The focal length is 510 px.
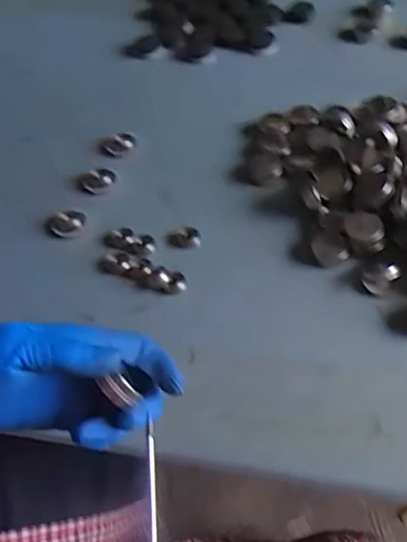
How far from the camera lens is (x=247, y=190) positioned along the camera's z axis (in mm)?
543

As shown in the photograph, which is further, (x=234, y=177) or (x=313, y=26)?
(x=313, y=26)

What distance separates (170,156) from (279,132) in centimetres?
12.0

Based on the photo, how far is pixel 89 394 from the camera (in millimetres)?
314

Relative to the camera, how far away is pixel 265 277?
470mm

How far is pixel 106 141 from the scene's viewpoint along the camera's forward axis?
60.8cm

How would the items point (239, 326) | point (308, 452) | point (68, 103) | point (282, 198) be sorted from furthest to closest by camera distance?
point (68, 103), point (282, 198), point (239, 326), point (308, 452)

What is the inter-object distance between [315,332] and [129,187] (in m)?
0.265

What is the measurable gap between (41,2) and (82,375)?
2.257 ft

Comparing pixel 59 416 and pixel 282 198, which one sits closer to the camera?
pixel 59 416

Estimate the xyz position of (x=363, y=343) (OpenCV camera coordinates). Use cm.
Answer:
(13.3, 6.1, 40.5)

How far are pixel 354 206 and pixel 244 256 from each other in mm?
113

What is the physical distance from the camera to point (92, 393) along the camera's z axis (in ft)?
1.026

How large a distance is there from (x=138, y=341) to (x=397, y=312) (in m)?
0.222

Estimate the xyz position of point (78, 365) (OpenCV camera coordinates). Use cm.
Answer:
(-6.6, 5.5, 29.5)

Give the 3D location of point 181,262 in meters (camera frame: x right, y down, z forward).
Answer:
(-0.016, -0.004, 0.493)

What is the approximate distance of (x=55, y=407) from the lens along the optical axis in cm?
31.9

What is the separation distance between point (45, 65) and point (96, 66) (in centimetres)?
7.6

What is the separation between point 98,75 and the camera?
2.347 feet

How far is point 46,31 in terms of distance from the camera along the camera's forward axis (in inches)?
30.86

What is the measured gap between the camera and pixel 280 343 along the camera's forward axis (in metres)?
0.420

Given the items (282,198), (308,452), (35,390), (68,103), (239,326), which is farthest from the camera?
(68,103)

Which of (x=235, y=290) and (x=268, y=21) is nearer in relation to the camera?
(x=235, y=290)
